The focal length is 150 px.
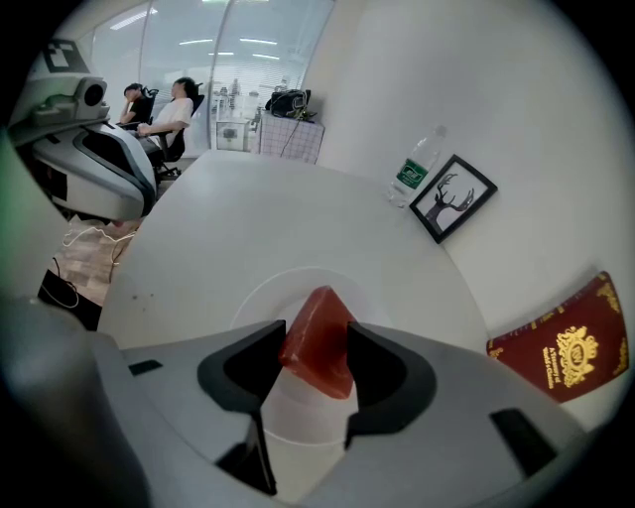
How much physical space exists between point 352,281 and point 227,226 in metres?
0.164

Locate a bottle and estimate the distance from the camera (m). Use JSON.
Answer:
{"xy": [416, 166], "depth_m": 0.283}

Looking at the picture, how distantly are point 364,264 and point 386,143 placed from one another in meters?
0.610

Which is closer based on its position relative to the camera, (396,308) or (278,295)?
(278,295)

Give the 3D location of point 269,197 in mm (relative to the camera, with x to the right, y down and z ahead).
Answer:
(-77, -86, 226)

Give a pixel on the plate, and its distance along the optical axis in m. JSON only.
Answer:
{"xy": [257, 304], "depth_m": 0.116}

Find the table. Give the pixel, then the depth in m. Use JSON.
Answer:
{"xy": [248, 214], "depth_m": 0.190}

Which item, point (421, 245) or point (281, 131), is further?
point (281, 131)

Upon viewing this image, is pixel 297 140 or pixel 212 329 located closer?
pixel 212 329

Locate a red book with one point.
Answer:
(566, 352)

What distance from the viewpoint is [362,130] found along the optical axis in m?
0.670

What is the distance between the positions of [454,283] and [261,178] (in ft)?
1.471

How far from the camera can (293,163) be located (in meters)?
0.334

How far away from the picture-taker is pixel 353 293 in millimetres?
156

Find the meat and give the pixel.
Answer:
[320,347]

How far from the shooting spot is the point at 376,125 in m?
0.562

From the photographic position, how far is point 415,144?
0.385m

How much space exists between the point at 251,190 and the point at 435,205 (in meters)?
0.439

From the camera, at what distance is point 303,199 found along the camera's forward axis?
24.9 cm

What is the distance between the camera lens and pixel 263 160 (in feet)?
0.994

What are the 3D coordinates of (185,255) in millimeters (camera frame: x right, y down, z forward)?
(-141, 5, 128)

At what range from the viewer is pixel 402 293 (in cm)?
18.8
